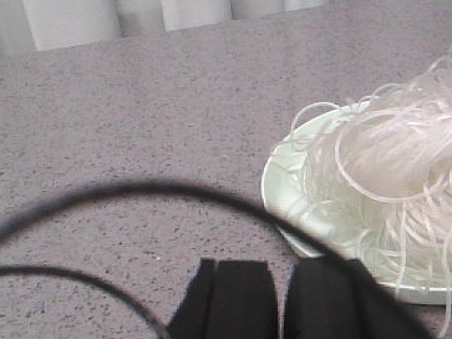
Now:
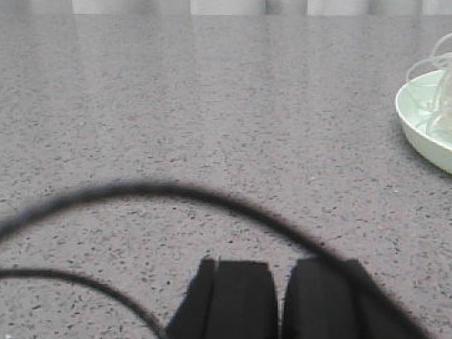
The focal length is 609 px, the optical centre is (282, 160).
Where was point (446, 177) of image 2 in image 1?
hidden
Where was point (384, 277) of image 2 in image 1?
out of view
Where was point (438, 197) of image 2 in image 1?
hidden
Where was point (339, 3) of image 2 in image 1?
[198, 11]
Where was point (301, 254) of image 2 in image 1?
out of view
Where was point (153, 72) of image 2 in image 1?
[1, 163]
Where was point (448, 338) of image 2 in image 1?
out of view
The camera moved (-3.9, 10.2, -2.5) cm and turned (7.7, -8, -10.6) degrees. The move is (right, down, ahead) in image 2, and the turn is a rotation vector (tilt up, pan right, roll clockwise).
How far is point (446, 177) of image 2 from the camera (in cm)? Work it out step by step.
Match in image 1: hidden, so can't triangulate
Depth by eye ≈ 33.0 cm
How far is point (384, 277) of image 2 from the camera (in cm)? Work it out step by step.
Match in image 1: out of view, so can't triangulate
Depth by eye ≈ 25.0 cm
